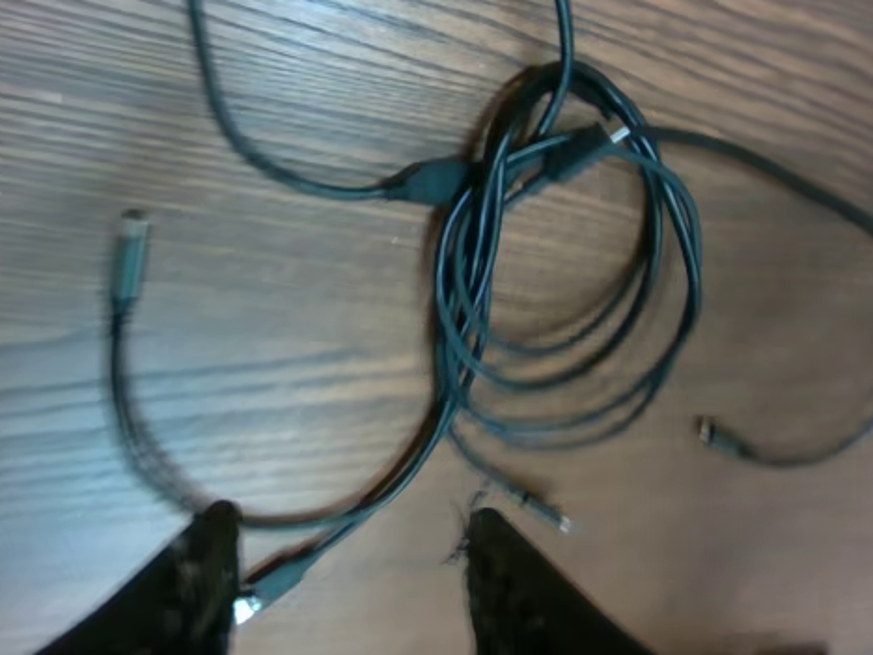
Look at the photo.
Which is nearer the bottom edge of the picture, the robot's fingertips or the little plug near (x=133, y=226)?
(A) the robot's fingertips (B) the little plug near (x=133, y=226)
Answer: (A) the robot's fingertips
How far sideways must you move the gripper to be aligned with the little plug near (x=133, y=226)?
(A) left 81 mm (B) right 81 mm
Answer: (A) left 81 mm
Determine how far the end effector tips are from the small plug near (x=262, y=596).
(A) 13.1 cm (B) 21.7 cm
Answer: (B) 21.7 cm
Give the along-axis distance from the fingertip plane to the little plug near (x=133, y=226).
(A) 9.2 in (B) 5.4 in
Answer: (B) 5.4 in
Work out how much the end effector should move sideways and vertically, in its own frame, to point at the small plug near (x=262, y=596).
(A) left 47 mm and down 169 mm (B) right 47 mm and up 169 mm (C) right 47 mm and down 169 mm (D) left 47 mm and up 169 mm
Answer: (A) left 47 mm and down 169 mm
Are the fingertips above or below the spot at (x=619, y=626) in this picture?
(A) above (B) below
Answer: (A) above
